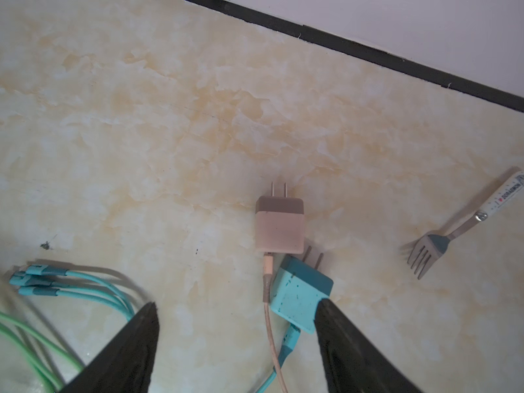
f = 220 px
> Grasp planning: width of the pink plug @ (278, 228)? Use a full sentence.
The width of the pink plug @ (278, 228) is 4.3 cm.
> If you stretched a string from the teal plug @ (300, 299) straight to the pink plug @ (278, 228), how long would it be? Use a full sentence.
The direct distance between the teal plug @ (300, 299) and the pink plug @ (278, 228) works out to 5.6 cm.
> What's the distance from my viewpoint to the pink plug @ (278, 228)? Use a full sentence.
Relative to the camera, the pink plug @ (278, 228) sits at a depth of 19.0 cm.
